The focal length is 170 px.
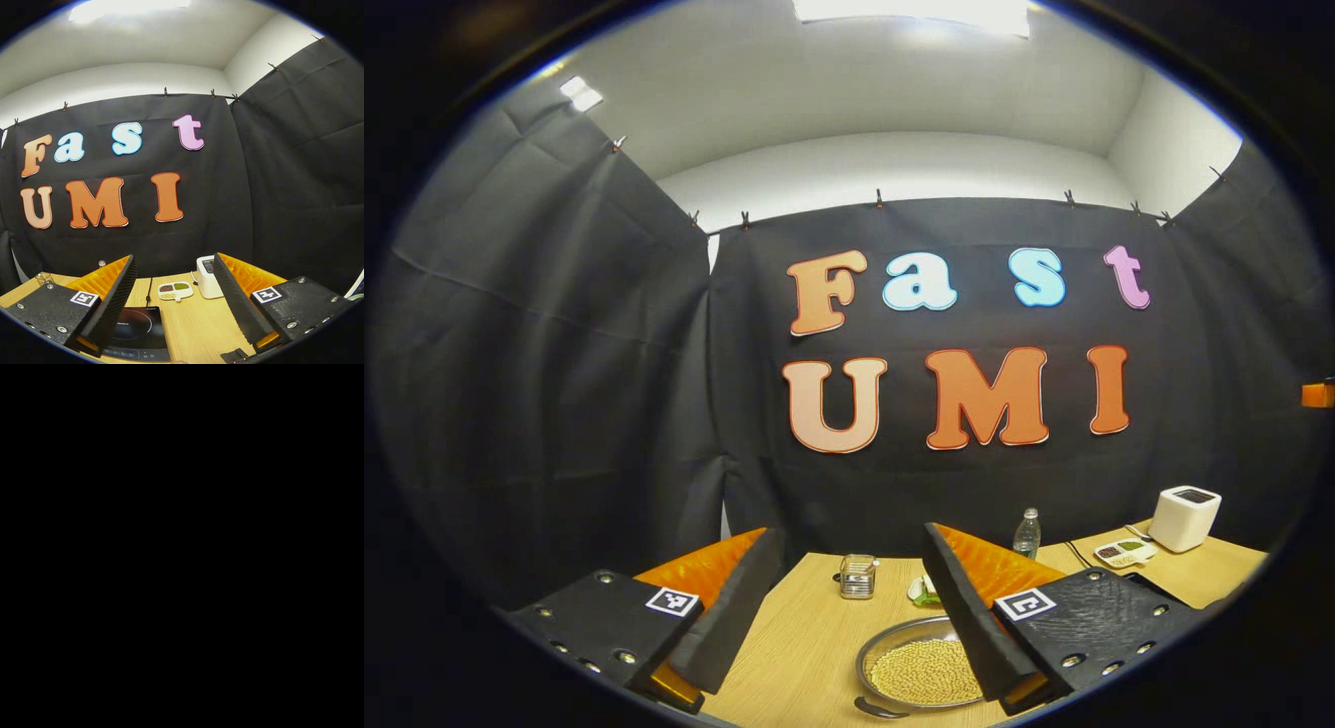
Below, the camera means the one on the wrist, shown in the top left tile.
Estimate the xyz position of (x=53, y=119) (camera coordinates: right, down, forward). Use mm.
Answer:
(-959, -559, 842)

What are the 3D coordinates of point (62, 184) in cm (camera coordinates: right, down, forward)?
(-71.2, 1.4, 77.7)

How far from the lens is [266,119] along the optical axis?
33.81 inches

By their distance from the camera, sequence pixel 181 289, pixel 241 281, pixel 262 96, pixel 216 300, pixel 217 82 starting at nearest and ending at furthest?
pixel 241 281 < pixel 216 300 < pixel 181 289 < pixel 262 96 < pixel 217 82

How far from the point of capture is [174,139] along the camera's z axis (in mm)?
971

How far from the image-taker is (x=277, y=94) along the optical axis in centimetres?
70.0

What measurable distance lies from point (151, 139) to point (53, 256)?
3.634ft

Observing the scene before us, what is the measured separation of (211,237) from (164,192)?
0.431 meters

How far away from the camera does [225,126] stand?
42.32 inches

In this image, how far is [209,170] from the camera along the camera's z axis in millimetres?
988

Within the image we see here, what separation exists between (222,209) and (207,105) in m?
0.858

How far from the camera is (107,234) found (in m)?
0.804

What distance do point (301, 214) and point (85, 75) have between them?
258.3 centimetres

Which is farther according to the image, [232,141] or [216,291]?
[232,141]

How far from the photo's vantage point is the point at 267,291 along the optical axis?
6.5cm

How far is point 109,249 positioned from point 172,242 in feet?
1.214

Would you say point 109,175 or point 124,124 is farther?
point 124,124

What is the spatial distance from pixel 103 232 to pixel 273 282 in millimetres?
915

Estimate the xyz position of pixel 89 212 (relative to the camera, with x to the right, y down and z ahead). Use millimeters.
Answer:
(-518, 190, 790)

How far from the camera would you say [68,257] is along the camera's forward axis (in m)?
0.726

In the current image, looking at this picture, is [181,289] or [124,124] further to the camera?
[124,124]

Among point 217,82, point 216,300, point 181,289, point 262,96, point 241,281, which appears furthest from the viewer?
point 217,82

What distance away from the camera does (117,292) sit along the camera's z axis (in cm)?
7.9
